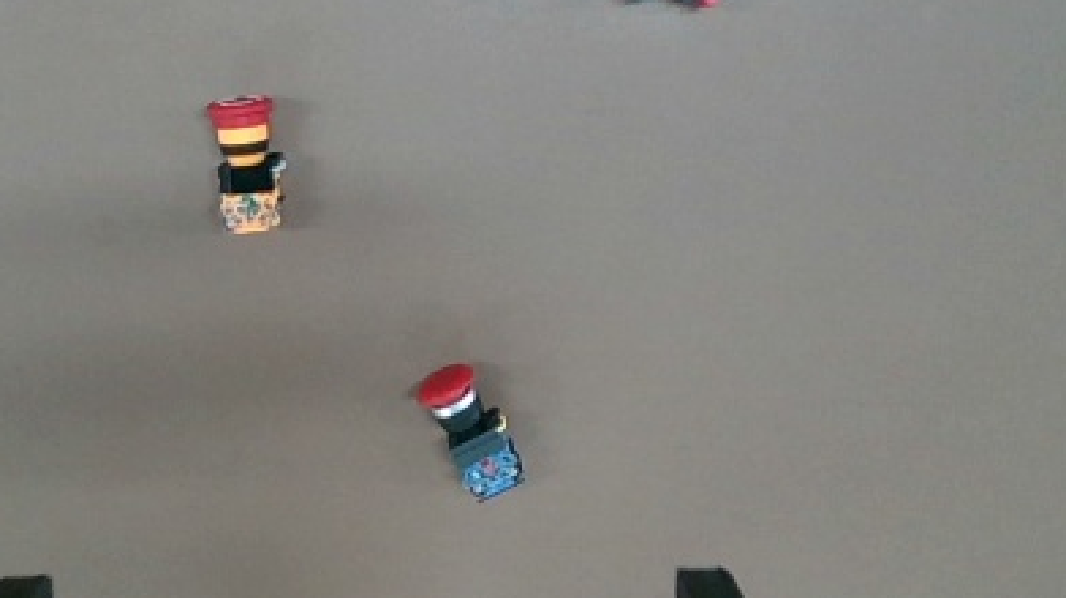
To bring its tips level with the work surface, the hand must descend 47.9 centimeters.
